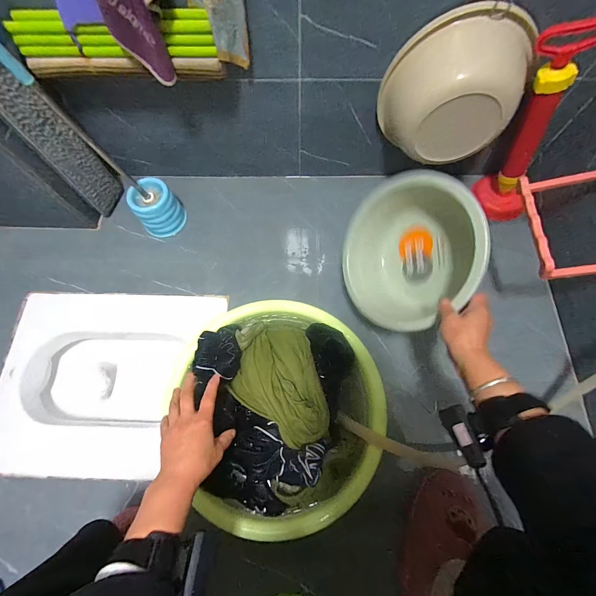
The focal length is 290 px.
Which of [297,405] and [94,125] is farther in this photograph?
[94,125]

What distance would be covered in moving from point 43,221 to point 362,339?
0.999 meters

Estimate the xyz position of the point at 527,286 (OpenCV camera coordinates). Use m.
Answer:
(0.570, -0.029, 0.736)

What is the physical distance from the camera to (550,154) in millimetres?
753

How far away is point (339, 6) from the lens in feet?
1.738

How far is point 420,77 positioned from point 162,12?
483mm

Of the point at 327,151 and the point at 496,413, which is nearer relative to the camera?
the point at 496,413

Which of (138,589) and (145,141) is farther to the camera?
(145,141)

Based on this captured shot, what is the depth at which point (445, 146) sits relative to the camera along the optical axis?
0.634 meters

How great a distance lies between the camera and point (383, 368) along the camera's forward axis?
2.336 feet

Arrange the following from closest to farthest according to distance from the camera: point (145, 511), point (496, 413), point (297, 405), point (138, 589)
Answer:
point (138, 589) → point (145, 511) → point (496, 413) → point (297, 405)

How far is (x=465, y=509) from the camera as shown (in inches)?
20.84

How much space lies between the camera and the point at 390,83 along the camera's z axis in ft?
2.042

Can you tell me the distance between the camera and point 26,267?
81.2 centimetres

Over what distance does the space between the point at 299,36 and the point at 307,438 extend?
2.437 ft

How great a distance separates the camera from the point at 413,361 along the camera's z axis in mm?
689

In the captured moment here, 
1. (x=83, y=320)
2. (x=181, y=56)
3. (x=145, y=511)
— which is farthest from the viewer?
(x=83, y=320)

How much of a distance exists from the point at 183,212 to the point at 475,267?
0.752 meters

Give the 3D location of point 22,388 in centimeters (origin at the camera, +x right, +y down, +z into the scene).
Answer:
(-69.6, 22.9, 71.6)

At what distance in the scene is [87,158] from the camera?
73.3cm

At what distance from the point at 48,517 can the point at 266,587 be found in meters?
0.499

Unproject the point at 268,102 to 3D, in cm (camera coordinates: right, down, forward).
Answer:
(-7.2, -46.2, 69.1)

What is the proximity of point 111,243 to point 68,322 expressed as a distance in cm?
25.8
